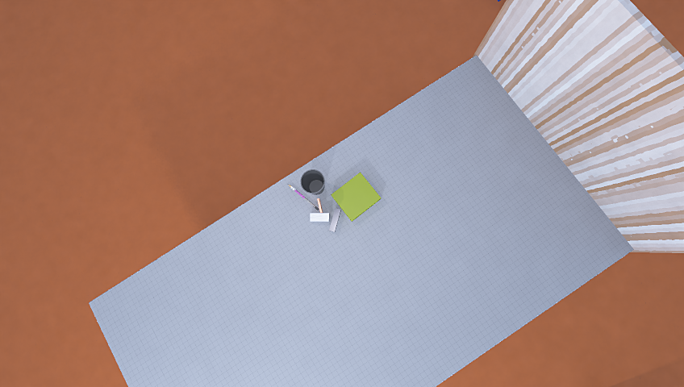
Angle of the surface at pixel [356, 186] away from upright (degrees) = 90
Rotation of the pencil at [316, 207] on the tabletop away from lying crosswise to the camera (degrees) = 40
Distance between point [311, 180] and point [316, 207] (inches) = 3.9
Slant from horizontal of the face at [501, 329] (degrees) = 0
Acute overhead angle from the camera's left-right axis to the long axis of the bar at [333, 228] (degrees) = 74
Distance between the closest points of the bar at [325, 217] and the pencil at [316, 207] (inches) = 0.5
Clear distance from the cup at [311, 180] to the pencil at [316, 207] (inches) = 1.0
